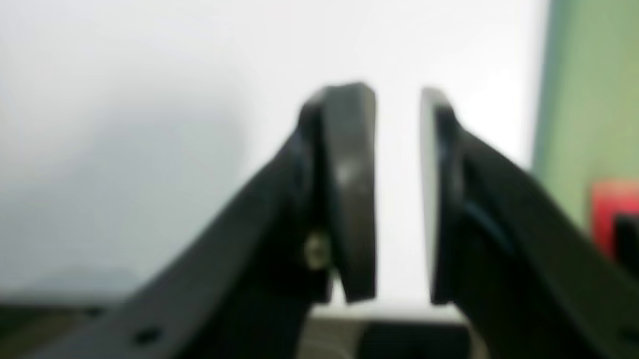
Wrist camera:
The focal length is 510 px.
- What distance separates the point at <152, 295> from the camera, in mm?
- 69 mm
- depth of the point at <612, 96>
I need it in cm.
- 19.8 cm
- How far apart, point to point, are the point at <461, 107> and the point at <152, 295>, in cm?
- 16.5 cm
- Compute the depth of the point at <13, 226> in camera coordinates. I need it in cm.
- 21.5 cm
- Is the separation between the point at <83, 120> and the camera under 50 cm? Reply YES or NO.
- YES
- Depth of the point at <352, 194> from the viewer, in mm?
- 93 mm
